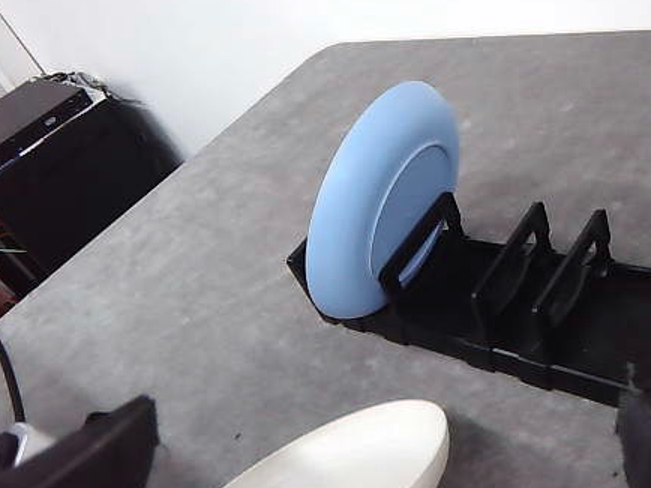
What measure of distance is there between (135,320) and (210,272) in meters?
0.094

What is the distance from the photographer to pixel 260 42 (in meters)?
1.270

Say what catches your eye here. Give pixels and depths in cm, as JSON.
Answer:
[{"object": "black dish rack", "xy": [540, 323], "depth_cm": 43.6}, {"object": "blue plate", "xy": [383, 200], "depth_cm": 47.8}]

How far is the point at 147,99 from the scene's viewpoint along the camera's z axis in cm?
175.1

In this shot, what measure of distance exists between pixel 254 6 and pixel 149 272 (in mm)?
590

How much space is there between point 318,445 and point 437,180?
0.225 m

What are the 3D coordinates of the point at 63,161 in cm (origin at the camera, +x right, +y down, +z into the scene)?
(-64.3, -20.4, 175.7)

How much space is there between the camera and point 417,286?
0.562 metres

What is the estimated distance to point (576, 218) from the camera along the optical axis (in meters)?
0.578

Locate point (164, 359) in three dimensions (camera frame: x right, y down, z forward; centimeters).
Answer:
(-15.8, 11.4, 68.7)

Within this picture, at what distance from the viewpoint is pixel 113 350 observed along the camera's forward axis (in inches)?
29.02

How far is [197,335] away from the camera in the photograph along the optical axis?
2.278ft

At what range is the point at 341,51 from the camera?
1.100 m

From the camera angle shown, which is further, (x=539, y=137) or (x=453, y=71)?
(x=453, y=71)

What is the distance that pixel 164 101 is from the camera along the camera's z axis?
170.1 centimetres

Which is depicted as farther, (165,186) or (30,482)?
(165,186)

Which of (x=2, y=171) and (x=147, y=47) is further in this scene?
(x=2, y=171)

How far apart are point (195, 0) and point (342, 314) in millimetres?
963
